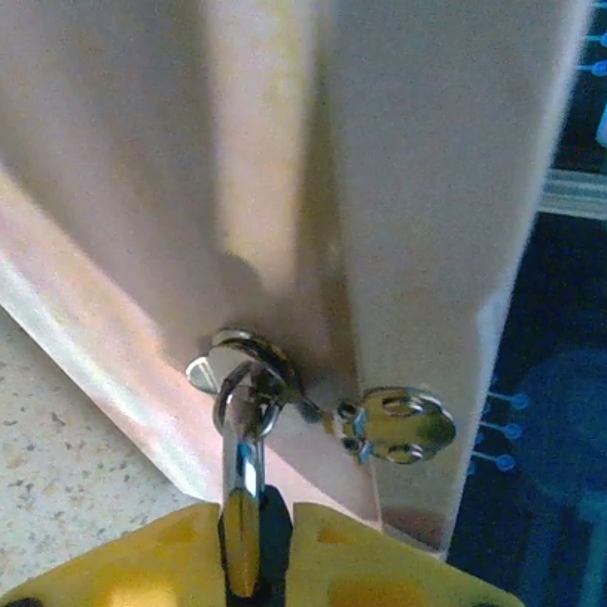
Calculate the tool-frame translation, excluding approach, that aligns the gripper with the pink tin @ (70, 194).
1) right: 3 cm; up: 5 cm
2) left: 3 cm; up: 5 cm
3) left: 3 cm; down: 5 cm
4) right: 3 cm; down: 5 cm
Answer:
2)
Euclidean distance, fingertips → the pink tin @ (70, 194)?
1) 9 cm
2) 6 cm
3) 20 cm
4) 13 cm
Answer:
2)
